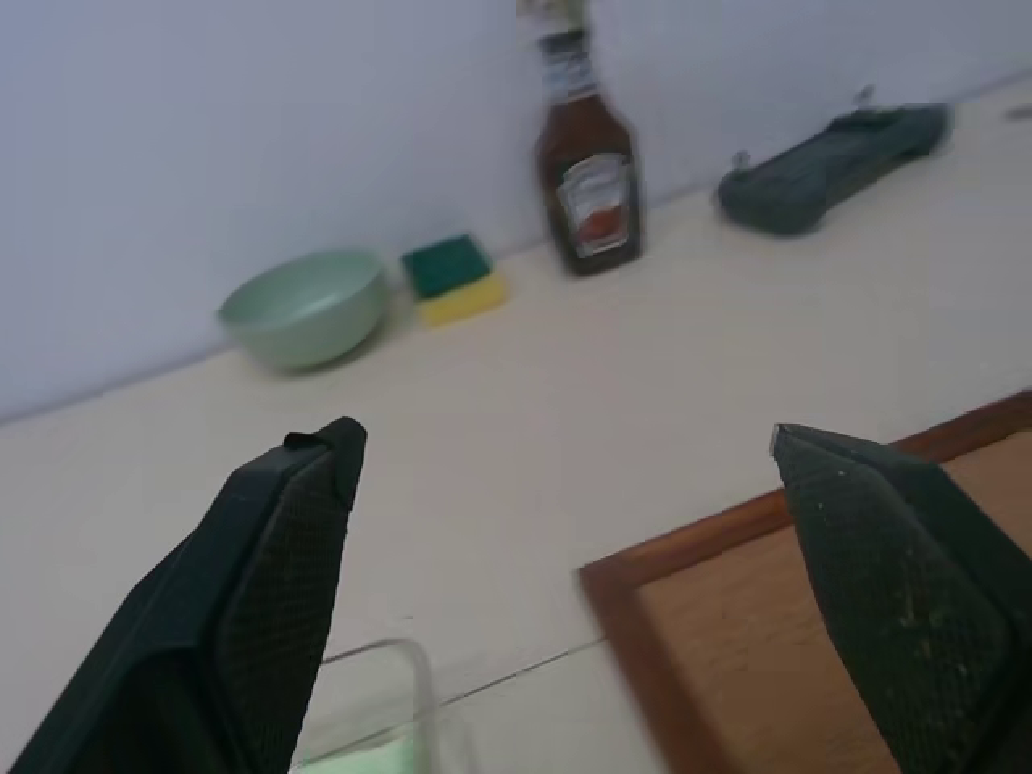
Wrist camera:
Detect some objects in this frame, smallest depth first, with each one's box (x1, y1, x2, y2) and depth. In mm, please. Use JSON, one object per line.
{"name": "brown wooden tray", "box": [580, 392, 1032, 774], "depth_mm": 252}
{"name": "brown sauce bottle", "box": [537, 31, 643, 276], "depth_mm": 474}
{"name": "dark gray plastic object", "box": [718, 105, 951, 235], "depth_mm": 480}
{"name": "yellow green sponge", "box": [403, 235, 508, 327], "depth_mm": 509}
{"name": "green bowl", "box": [218, 250, 389, 369], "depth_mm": 539}

